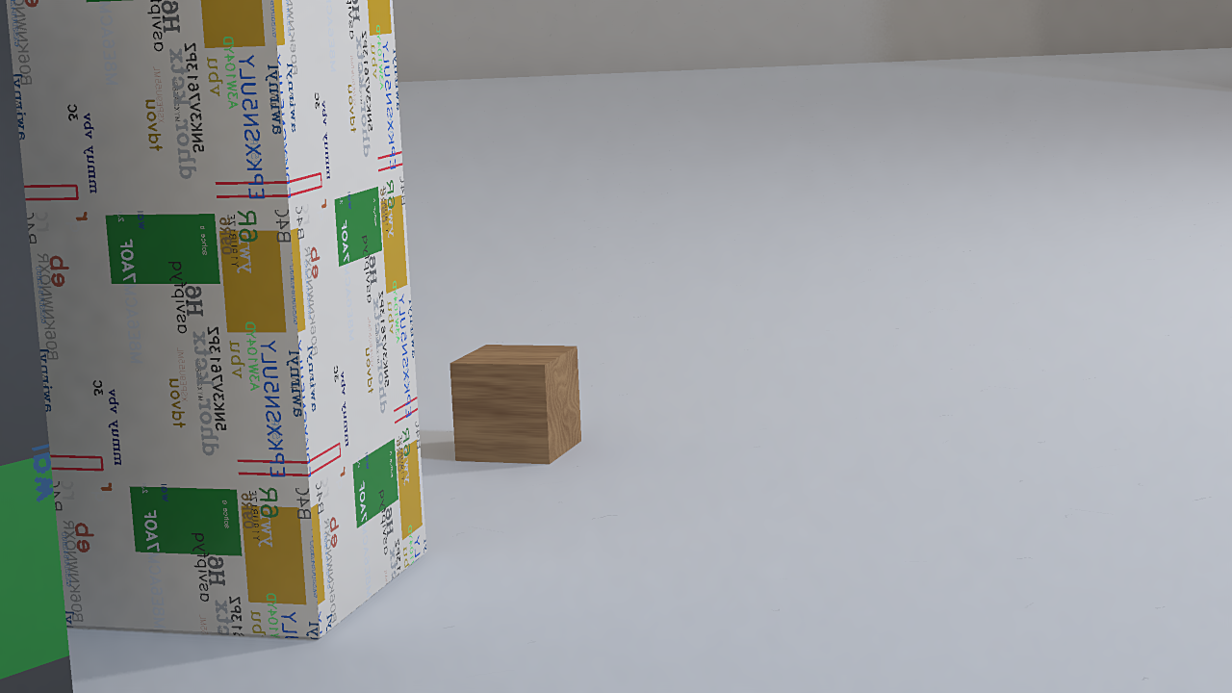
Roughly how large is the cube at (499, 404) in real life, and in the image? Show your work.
Physical size ~ 4.0 cm
Endpoints: (452, 404), (578, 404)
Apparent size = 578 - 452 = 126 px
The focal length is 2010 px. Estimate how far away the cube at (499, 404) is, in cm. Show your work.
Depth = focal length * physical size / apparent size = 2010 * 4.0 / 126 = 63.8 cm
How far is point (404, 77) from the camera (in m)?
2.94
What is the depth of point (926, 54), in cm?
290.7
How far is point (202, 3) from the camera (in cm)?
42.5
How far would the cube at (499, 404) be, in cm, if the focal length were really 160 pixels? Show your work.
Depth = focal length * physical size / apparent size = 160 * 4.0 / 126 = 5.1 cm
